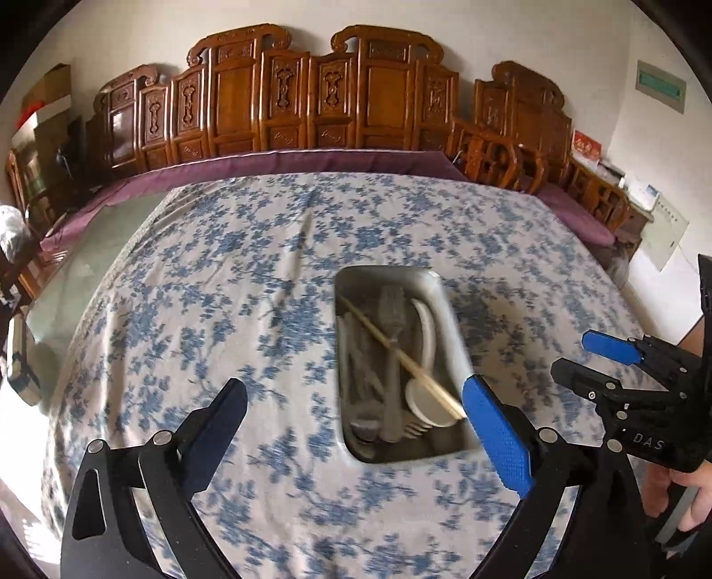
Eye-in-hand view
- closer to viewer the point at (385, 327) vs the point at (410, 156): The point at (385, 327).
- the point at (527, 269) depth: 42.0 cm.
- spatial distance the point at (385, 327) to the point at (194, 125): 135.1 cm.
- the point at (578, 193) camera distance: 106.9 cm.
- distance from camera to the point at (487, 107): 99.8 cm.
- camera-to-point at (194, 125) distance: 94.0 cm.
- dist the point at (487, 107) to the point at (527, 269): 114.7 cm.
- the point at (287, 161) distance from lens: 95.1 cm.
